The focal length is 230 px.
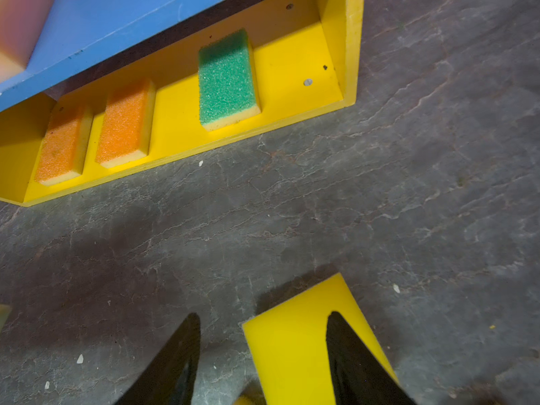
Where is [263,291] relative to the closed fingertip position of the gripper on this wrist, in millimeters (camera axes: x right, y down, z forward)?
(-1, 28, 116)

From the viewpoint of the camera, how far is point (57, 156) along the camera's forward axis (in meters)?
0.314

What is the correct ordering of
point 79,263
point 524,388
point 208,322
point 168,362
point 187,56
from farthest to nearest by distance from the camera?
point 187,56 > point 79,263 > point 208,322 > point 524,388 > point 168,362

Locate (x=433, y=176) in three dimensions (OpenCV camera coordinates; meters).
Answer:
(0.139, -0.021, 0.201)

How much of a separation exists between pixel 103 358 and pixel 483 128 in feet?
1.366

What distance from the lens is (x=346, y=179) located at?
0.221 meters

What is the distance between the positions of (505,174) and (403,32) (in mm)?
170

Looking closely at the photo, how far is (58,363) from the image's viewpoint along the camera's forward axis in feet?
0.813

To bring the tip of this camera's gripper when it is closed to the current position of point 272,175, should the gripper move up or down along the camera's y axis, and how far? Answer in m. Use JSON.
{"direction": "up", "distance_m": 0.075}

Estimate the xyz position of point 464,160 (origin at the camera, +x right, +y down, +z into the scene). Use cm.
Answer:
(16.3, -3.4, 19.8)

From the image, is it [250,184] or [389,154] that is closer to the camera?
[389,154]

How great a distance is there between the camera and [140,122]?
28.6cm

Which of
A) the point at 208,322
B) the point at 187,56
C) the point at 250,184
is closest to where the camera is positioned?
the point at 208,322

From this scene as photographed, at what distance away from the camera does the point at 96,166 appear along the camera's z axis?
31.3 centimetres

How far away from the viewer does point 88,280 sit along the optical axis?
10.69 inches

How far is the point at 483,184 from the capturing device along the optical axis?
189 mm

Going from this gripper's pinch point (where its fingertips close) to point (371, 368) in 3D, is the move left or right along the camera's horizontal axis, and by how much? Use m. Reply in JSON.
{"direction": "right", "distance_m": 0.035}

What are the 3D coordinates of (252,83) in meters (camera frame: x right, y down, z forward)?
(-0.020, -0.124, 0.248)

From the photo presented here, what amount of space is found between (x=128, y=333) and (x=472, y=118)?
383 mm

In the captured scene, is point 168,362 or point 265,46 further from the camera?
point 265,46

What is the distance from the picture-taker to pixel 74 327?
0.256 metres

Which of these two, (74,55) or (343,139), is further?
(343,139)

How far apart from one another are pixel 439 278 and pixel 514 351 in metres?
0.052

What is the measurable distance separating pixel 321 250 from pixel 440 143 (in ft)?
0.451

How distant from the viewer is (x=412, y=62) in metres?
0.237

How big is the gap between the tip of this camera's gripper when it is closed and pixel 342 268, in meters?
0.123

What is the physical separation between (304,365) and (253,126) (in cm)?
21.3
